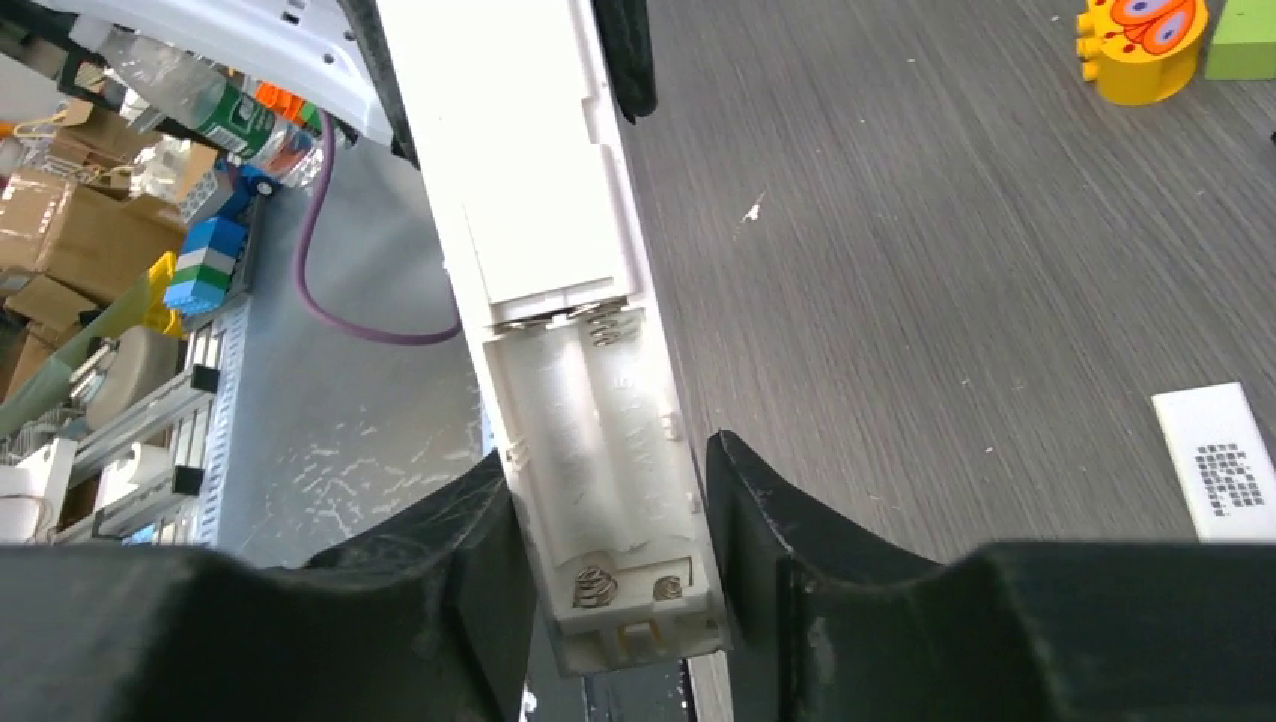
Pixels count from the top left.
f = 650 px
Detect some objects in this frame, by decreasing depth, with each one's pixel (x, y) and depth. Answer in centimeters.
1. cardboard box: [88, 134]; 356.7 cm
2. cardboard box: [95, 244]; 284.0 cm
3. cardboard box: [44, 301]; 281.6 cm
4. blue toy block: [226, 236]; 73.9 cm
5. blue toy block: [188, 298]; 70.9 cm
6. yellow toy block: [1133, 51]; 29.1 cm

